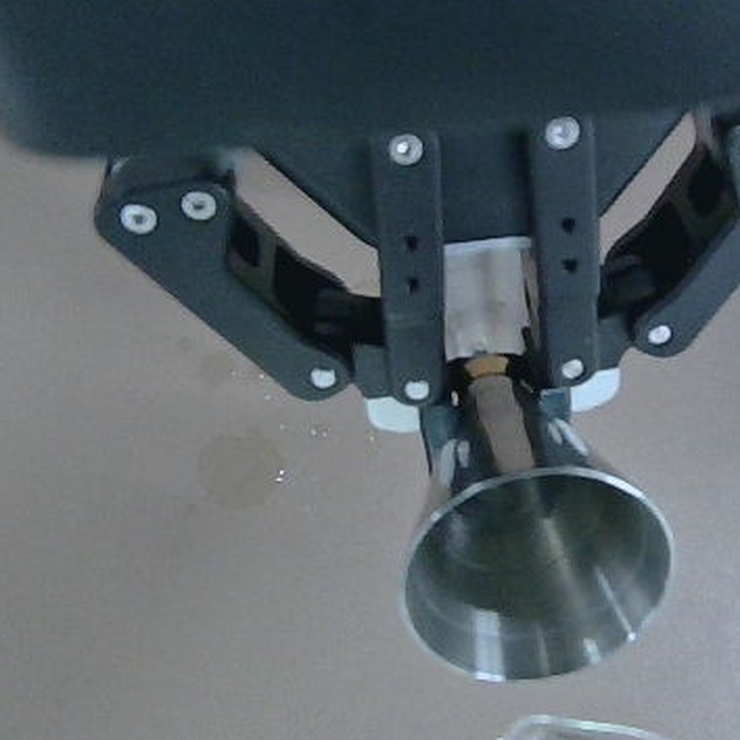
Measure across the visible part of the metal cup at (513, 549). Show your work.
Real size ≈ 5.1 cm
Edge pixels: (424, 644), (599, 459)
Apparent size = √((599 - 424)² + (644 - 459)²) = 255 px
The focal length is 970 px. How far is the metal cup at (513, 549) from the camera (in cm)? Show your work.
Depth = focal length × real size / apparent size = 970 × 5.1 / 255 = 19.4 cm
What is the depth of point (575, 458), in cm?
18.6
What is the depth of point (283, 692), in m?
0.36
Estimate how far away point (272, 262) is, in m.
0.20
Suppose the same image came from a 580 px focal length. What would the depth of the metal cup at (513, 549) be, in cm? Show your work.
Depth = focal length × real size / apparent size = 580 × 5.1 / 255 = 11.6 cm
